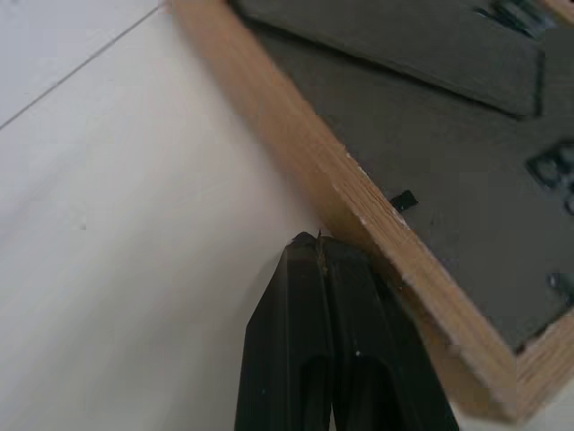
- Which is nearer to us in this shot, the point at <439, 177> or the point at <430, 329>?
A: the point at <430, 329> B: the point at <439, 177>
- A
- How far away from the viewer does the point at <334, 67> sit?
A: 19.1 centimetres B: 10.8 centimetres
- B
- At what distance from the camera does the point at <256, 183> appear?
A: 6.6 centimetres B: 10.9 centimetres C: 18.2 centimetres
- B
- camera to the point at <109, 382> distance pls
A: 8.3 centimetres B: 15.6 centimetres C: 29.6 centimetres
- A
